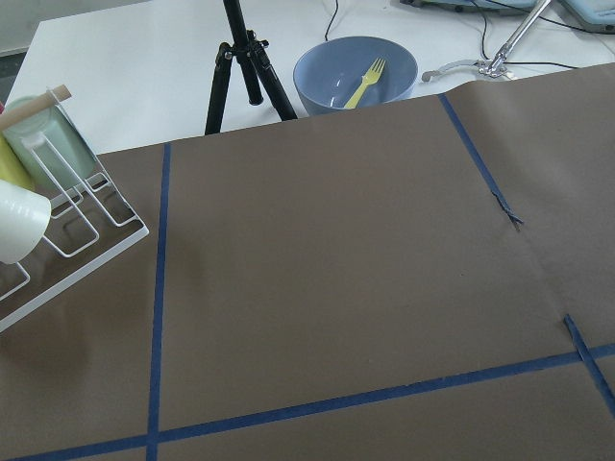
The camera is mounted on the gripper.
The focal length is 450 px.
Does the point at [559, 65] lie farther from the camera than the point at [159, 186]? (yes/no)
yes

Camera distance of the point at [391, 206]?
0.531m

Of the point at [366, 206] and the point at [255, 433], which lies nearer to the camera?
the point at [255, 433]

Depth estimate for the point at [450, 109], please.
0.621m

